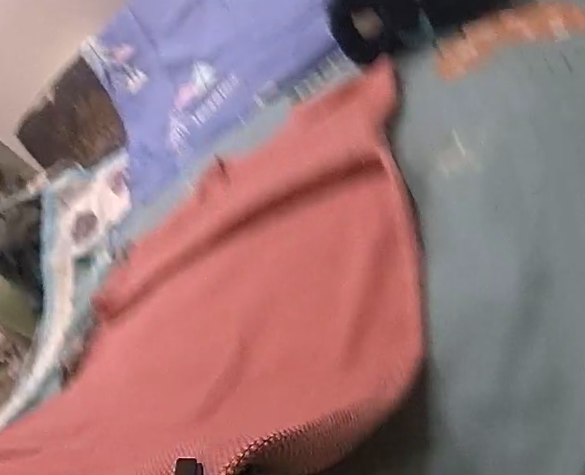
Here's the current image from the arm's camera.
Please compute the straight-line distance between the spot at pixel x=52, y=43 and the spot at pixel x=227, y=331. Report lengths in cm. 170.5 centimetres
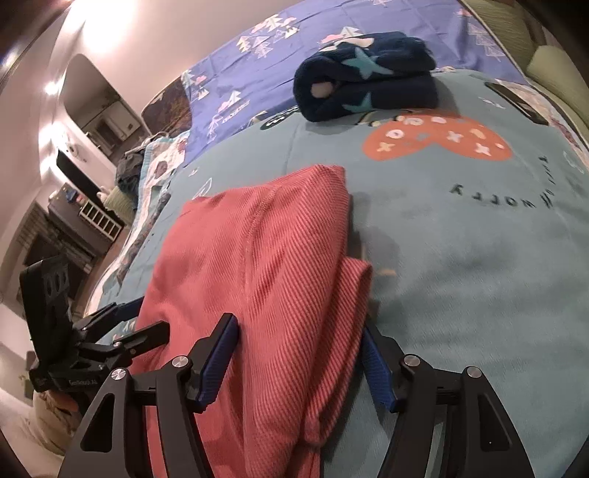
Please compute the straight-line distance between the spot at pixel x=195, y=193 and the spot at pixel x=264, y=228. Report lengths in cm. 27.8 centimetres
